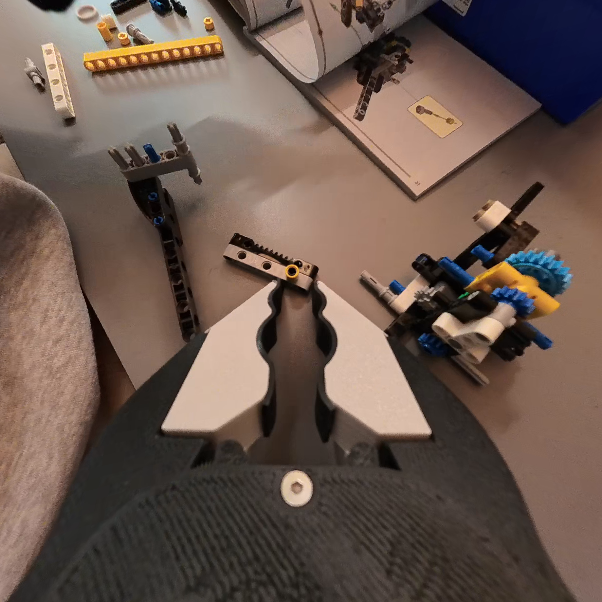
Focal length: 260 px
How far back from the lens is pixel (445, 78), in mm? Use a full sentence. Pixel (445, 78) is at a depth of 204 mm.
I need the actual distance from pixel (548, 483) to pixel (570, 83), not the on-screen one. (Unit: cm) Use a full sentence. Measured in 3D, the distance from pixel (548, 483) to pixel (570, 83) is 24 cm.
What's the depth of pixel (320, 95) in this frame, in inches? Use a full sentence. Along the camera's viewing axis, pixel (320, 95) is 8 in out.
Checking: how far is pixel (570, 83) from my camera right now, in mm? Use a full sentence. The depth of pixel (570, 83) is 178 mm.
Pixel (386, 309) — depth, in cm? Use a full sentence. Pixel (386, 309) lies at roughly 15 cm from the camera.
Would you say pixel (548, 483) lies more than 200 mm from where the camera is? no
